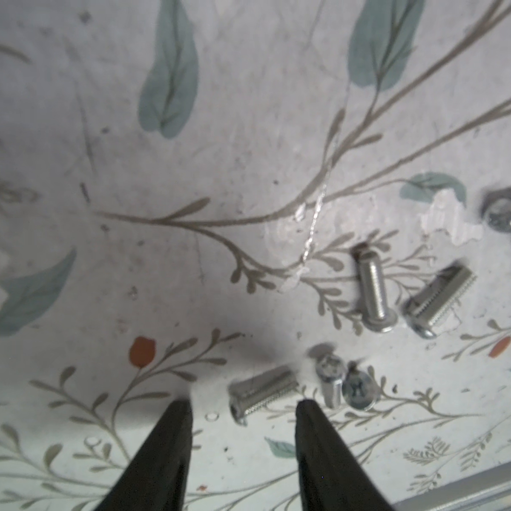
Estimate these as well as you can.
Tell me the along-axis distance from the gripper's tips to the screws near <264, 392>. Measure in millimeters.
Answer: About 5 mm.
